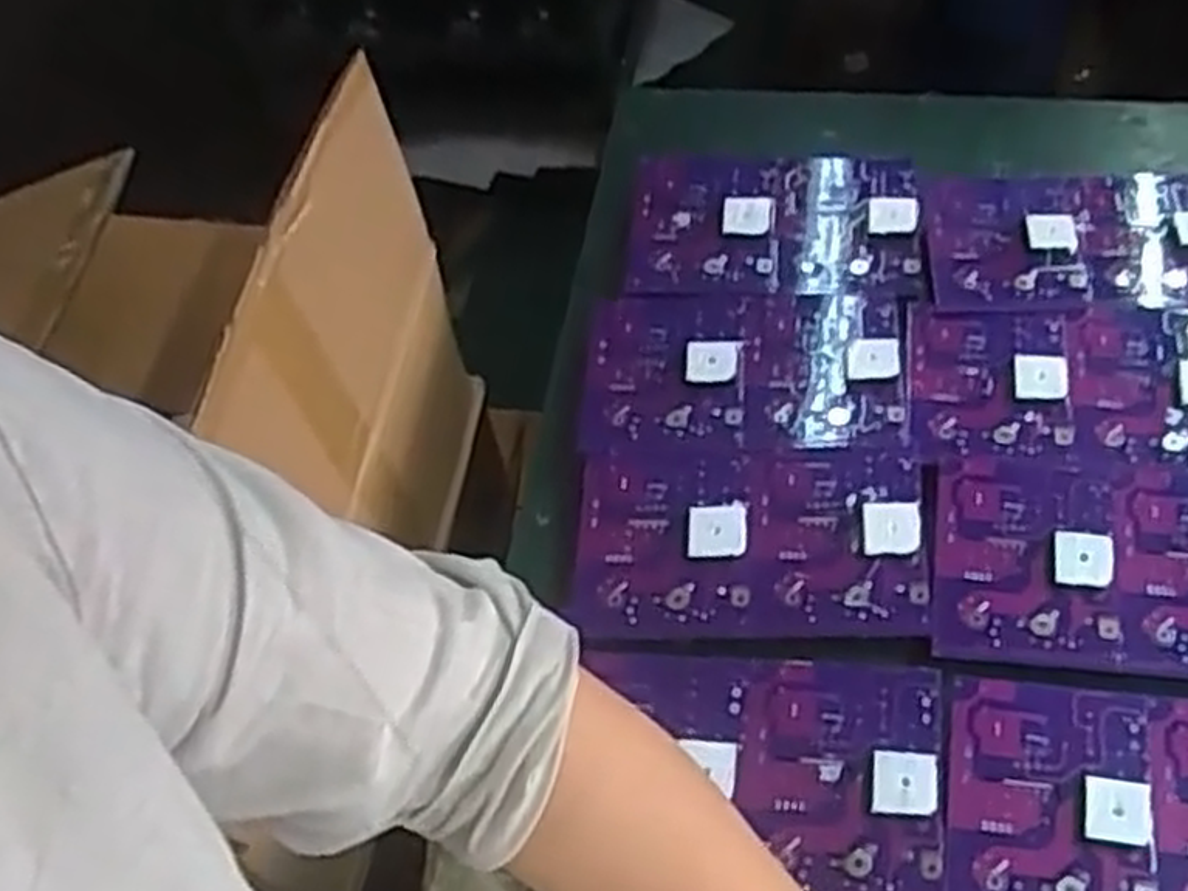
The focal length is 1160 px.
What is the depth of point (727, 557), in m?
0.658
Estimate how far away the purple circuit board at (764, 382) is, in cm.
73.7
